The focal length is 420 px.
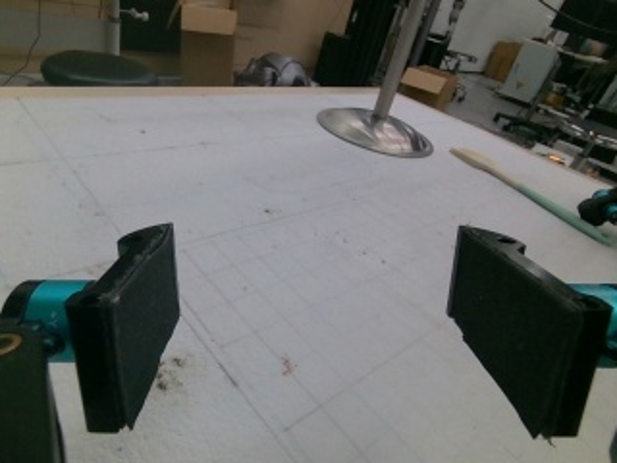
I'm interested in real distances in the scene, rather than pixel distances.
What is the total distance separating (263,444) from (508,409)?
0.401 feet

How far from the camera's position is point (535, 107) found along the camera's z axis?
3.483 meters

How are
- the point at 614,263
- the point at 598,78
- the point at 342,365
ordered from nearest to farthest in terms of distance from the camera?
the point at 342,365 < the point at 614,263 < the point at 598,78

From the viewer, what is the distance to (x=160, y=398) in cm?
16.2

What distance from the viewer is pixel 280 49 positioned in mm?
2971

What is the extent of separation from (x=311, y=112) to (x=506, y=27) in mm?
4389

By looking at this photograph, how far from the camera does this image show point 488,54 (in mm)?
4220

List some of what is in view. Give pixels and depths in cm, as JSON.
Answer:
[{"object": "brush", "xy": [531, 193], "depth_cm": 46.9}, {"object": "stand", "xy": [373, 132], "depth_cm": 51.0}]

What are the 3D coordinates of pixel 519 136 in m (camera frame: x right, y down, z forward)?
(1.609, -0.733, 3.341)

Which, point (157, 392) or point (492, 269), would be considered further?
point (157, 392)

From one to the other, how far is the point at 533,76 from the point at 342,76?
6.002 ft

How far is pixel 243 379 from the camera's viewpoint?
7.12 inches

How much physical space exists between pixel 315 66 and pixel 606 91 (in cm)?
218.1

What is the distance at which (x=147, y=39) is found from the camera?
2.248m

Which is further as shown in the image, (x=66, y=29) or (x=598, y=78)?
(x=598, y=78)

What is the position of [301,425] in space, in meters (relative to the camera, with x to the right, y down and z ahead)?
(-0.003, 0.079, 0.170)

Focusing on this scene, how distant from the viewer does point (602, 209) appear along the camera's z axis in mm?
416

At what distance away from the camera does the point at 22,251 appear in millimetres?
208
